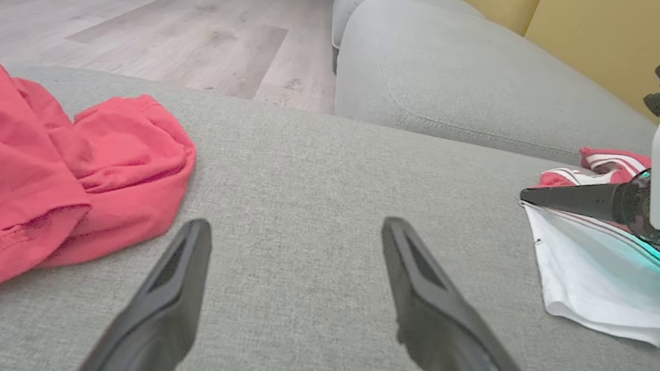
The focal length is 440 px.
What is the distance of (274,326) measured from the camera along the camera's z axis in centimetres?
19.6

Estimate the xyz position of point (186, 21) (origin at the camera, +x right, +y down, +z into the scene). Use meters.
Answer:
(-0.671, -0.766, 1.996)

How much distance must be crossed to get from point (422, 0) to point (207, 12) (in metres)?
1.189

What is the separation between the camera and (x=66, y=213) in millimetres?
186

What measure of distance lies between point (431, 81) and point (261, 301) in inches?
23.28

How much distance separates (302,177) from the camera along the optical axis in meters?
0.306

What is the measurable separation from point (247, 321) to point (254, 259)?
40 millimetres

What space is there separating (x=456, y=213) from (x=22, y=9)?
200.9cm

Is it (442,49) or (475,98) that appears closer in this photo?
(475,98)

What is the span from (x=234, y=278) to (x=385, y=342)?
79 millimetres

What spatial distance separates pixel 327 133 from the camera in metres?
0.394

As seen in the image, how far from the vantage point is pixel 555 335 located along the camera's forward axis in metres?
0.232

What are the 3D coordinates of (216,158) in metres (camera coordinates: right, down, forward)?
(-0.081, -0.019, 0.306)

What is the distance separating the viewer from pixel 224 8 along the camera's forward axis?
238.5 centimetres

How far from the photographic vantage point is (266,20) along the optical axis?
92.29 inches

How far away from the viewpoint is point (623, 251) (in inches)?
12.35

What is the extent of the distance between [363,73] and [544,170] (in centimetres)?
51.4

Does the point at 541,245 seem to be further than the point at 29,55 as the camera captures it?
No

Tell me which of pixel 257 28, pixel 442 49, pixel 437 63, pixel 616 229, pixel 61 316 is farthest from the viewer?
pixel 257 28

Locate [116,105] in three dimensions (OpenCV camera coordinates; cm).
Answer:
(-14.8, -5.6, 29.1)

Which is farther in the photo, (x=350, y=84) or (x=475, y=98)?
(x=350, y=84)

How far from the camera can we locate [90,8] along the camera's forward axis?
72.74 inches

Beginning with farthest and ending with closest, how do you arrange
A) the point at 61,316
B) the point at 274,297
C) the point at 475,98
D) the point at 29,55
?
the point at 29,55, the point at 475,98, the point at 274,297, the point at 61,316
